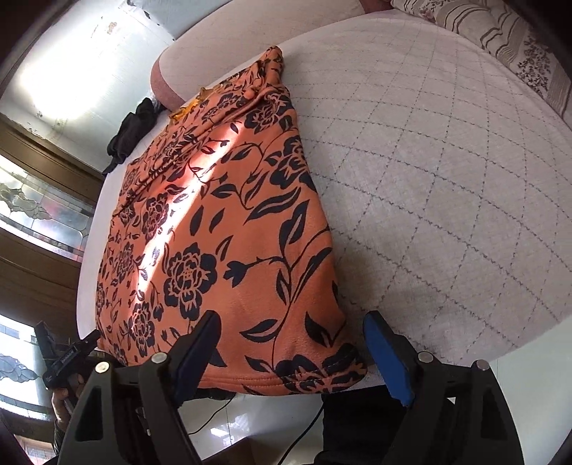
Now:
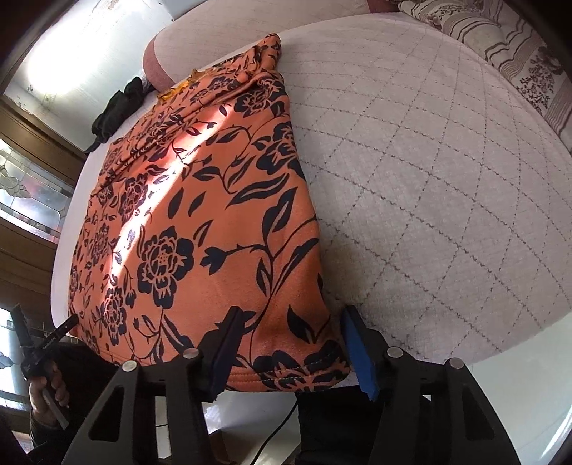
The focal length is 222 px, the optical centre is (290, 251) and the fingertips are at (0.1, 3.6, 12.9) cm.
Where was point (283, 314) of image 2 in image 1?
[301, 320]
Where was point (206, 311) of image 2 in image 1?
[231, 321]
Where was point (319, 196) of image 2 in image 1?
[331, 207]
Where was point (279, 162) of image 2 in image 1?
[290, 176]
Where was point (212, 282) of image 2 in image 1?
[235, 294]
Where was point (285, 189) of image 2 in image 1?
[298, 202]
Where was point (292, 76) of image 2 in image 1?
[298, 87]
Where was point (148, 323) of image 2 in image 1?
[176, 334]
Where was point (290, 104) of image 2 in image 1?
[297, 117]
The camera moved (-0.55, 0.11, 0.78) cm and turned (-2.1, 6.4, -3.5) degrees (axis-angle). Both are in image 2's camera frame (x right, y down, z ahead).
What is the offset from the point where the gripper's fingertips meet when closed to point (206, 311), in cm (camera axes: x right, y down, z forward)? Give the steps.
Match in image 1: (231, 321)
Lens distortion: small
With the camera's turn undone = (231, 321) rotated by (2.1, -6.4, 3.5) degrees = (200, 310)
Shift in x = 200 - 206 = -6 px, too small to triangulate
Depth by eye ≈ 13.8 cm
Right of the camera ≈ -5.6 cm
Down from the camera ≈ 4.0 cm
From the fingertips = (right, down, depth) - fingertips = (-5.6, 4.0, 13.8) - (0.1, 3.6, 12.9) = (-5.7, 0.4, 0.9) cm
Is that point where the fingertips would close? no
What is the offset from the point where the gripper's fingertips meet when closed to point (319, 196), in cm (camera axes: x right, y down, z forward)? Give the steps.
Match in image 1: (331, 207)
Lens distortion: small
With the camera's turn undone = (331, 207) rotated by (2.1, -6.4, 3.5) degrees = (309, 201)
Shift in x = 309 - 319 = -10 px
Pixels from centre = 309 - 290 = 19 px
Depth = (focal length · move right - pixels from centre · move ahead) / shift = (222 · (-0.55) - 19 · 0.78) / (-10) = (-122.1 - 14.82) / (-10) = -136.92 / (-10) = 13.7 cm
Right of the camera ≈ 1.9 cm
Down from the camera ≈ -3.5 cm
From the fingertips = (right, down, depth) - fingertips = (1.9, -3.5, 13.7) - (0.1, 3.6, 12.9) = (1.8, -7.1, 0.8) cm
Is that point where the fingertips would close? no
